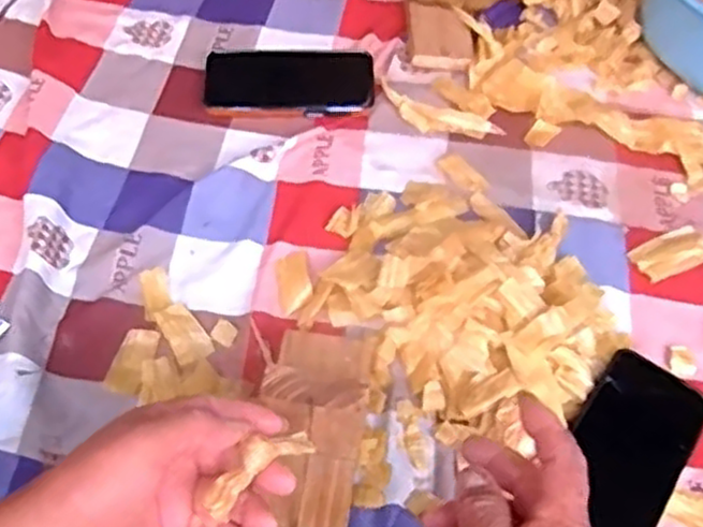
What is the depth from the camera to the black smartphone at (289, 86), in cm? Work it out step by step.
Opposite edges: (204, 81), (375, 83)
Physical size across the view ≈ 16.6 cm
Size in the image = √((375 - 204)² + (83 - 81)²) = 171 px
Focal length ≈ 790 px
Distance = focal length · physical size / size in the image = 790 · 16.6 / 171 = 76.7 cm
